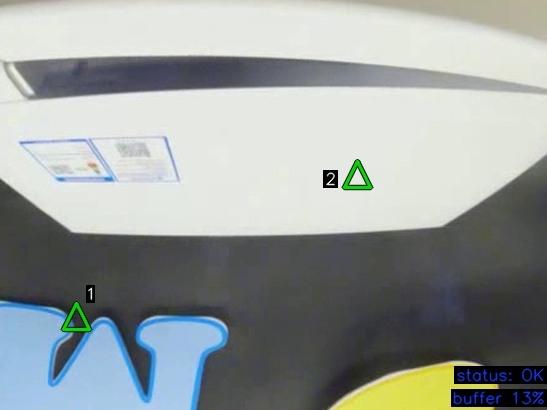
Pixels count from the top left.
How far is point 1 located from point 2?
Around 418 millimeters.
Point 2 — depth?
Around 259 millimeters.
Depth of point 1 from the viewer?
Around 470 millimeters.
